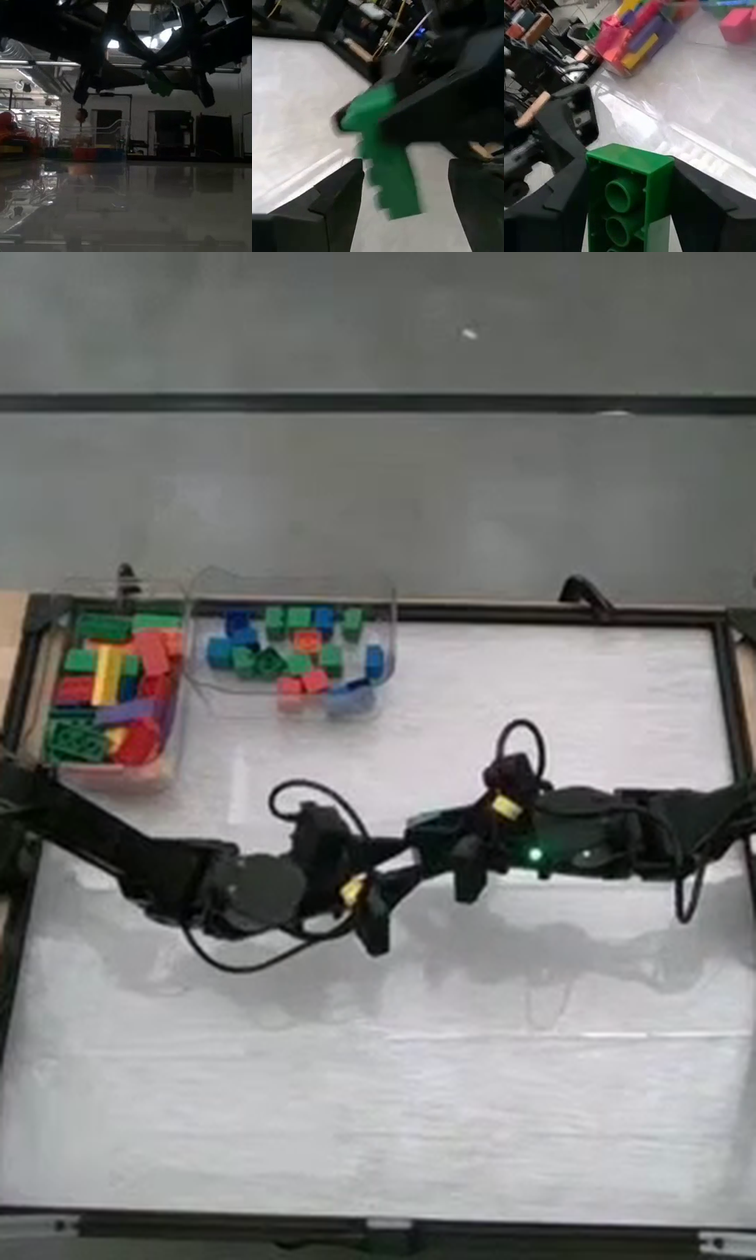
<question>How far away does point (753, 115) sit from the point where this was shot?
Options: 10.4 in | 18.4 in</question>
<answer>10.4 in</answer>
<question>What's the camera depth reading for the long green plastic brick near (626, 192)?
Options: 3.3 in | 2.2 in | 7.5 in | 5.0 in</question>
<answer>3.3 in</answer>
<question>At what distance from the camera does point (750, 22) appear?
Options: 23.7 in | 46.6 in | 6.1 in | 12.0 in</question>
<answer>12.0 in</answer>
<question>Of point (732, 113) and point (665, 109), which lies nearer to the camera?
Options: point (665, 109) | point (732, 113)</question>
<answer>point (732, 113)</answer>
